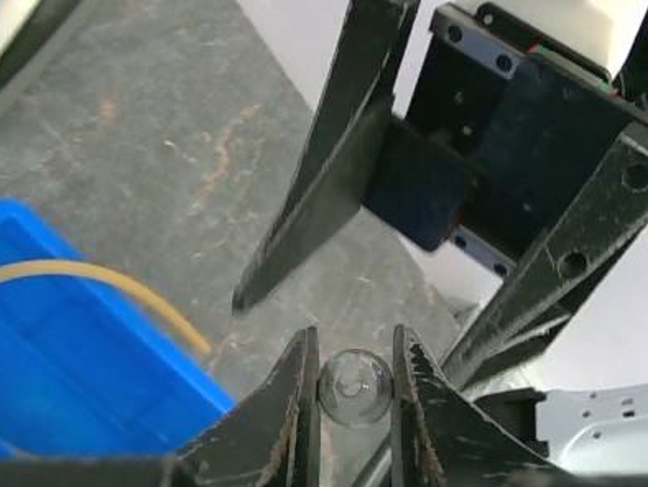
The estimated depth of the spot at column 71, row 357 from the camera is thirty-nine centimetres.
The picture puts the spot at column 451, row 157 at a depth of twenty-four centimetres.
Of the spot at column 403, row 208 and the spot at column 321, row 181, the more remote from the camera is the spot at column 403, row 208.
